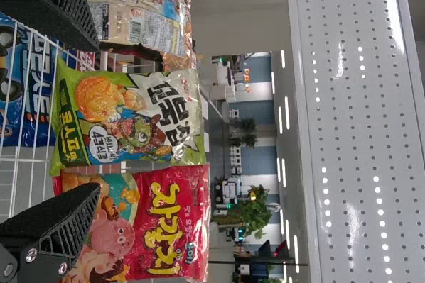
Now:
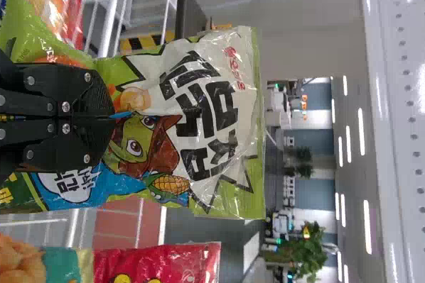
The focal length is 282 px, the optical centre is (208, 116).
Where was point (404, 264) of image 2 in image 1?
[310, 158]
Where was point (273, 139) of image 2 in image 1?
[219, 112]
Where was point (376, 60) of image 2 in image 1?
[297, 46]
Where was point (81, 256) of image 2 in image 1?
[125, 176]
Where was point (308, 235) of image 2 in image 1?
[255, 197]
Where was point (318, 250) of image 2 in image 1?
[263, 209]
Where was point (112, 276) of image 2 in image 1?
[148, 184]
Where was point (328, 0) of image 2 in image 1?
out of view
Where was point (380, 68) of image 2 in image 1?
[299, 51]
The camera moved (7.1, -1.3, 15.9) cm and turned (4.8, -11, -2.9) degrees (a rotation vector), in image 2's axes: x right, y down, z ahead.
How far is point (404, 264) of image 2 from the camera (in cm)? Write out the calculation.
Match in image 1: (310, 158)
Lens distortion: small
Corrected for the turn = (310, 158) rotated by (-4.8, 11, 2.9) degrees = (376, 195)
Parallax in y = 195 - 264 = -69 px
Pixels from centre = 195 - 116 = 79 px
Depth = (focal length * move down - pixels from centre * move ahead) / parallax = (282 * (-1.3) - 79 * 15.9) / (-69) = (-366.6 - 1256.1) / (-69) = -1622.7 / (-69) = 23.5 cm
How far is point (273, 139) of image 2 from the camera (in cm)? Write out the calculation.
Match in image 1: (219, 112)
Lens distortion: small
Corrected for the turn = (219, 112) rotated by (-4.8, 11, 2.9) degrees = (274, 138)
Parallax in x = 274 - 273 = 1 px, too small to triangulate
Depth: about 788.5 cm
